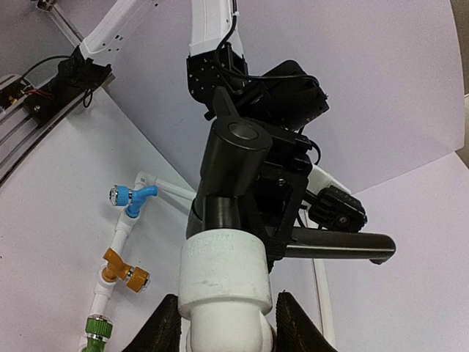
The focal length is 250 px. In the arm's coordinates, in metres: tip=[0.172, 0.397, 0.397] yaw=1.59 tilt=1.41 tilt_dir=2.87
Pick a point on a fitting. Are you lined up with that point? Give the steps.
Fitting: at (134, 276)
Going straight down, the gripper lands at: (234, 302)
Offset right in the image: about 0.141 m, ignoring height (the point only appears left of the landing spot because of the viewpoint)
Offset up in the image: about 0.106 m
Image right, in the arm's axes = (cos(yaw), sin(yaw)) = (cos(1.59), sin(1.59)) = (-0.019, 1.000)
Image up, in the arm's axes = (-sin(yaw), cos(yaw)) = (-1.000, -0.019)
Move = offset right * image right + offset up * image up = 0.141 * (-0.019, 1.000) + 0.106 * (-1.000, -0.019) = (-0.109, 0.139) m
New position = tip + move = (0.172, 0.397) + (-0.109, 0.139) = (0.063, 0.536) m
Distance to move = sqrt((-0.109)^2 + 0.139^2) = 0.177 m
Lined up (within 0.02 m)? 0.177 >= 0.02, so no
